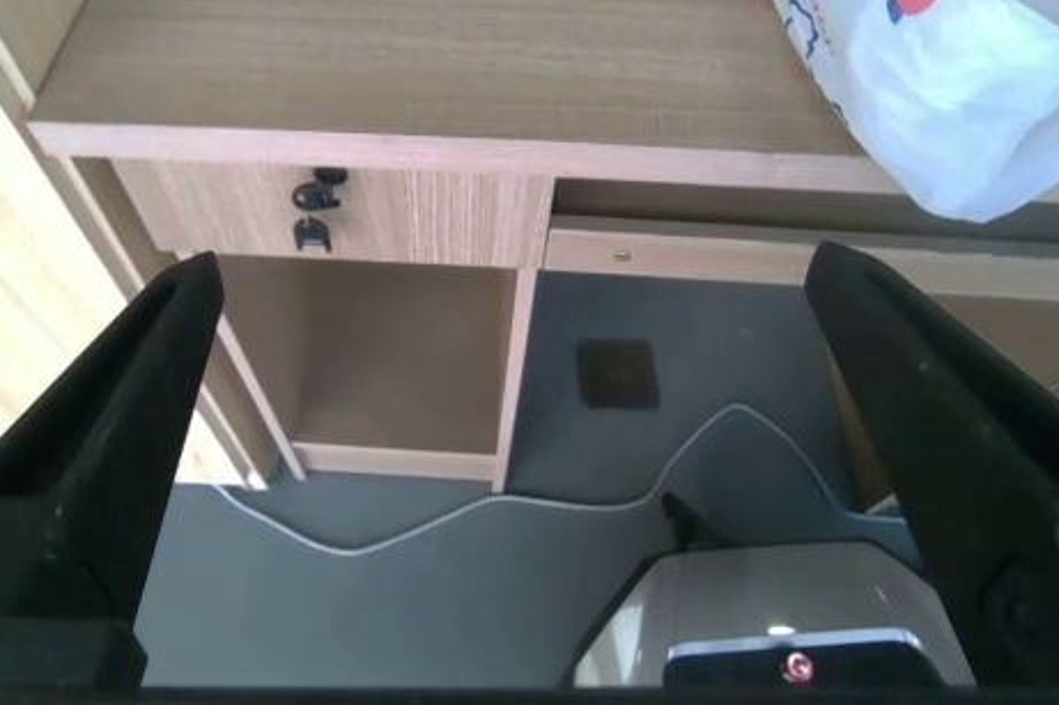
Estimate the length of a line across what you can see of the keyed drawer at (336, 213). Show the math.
Actual size ≈ 28.2 cm
Edges: (137, 205), (545, 222)
Apparent size = √((545 − 137)² + (222 − 205)²) = 408 px
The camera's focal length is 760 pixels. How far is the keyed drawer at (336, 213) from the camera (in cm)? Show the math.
Distance from the camera = focal length × actual size ÷ apparent size = 760 × 28.2 ÷ 408 = 52.5 cm
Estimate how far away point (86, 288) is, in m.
0.592
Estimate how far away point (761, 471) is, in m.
1.047
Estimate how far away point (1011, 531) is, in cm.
8.3
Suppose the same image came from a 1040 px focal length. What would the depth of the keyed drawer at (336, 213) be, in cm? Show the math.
Distance from the camera = focal length × actual size ÷ apparent size = 1040 × 28.2 ÷ 408 = 71.9 cm
